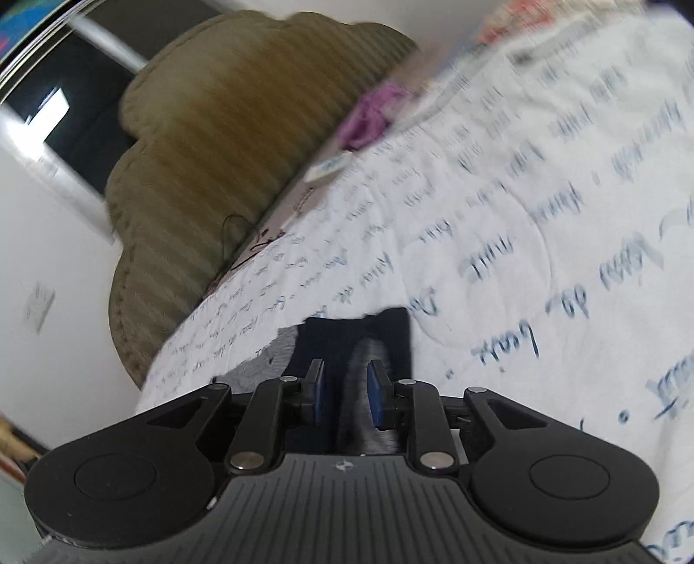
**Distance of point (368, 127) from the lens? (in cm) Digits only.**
72.0

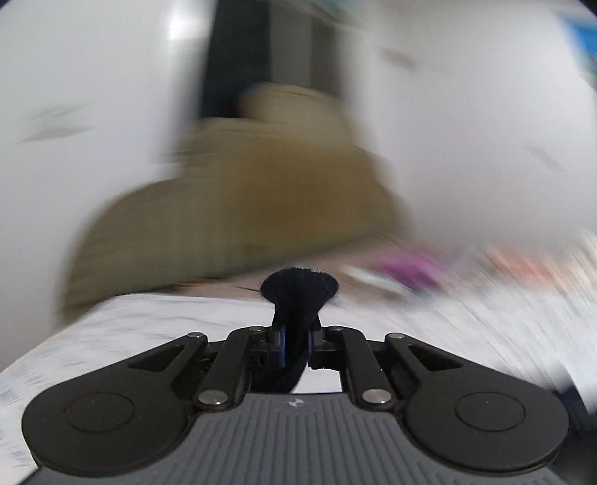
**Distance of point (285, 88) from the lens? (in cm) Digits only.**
107.3

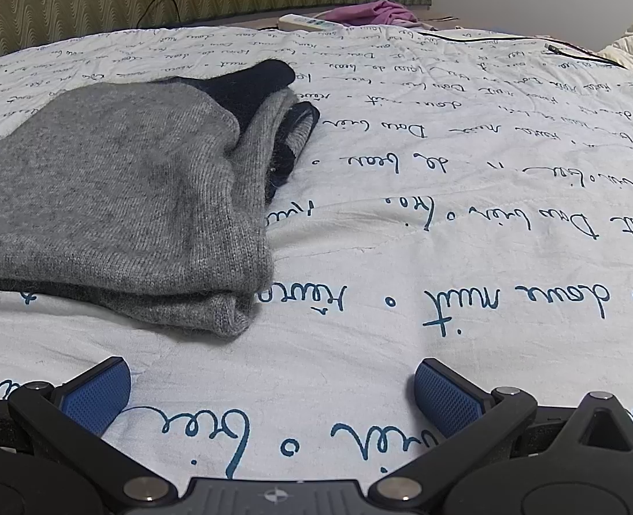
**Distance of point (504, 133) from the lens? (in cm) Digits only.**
32.9

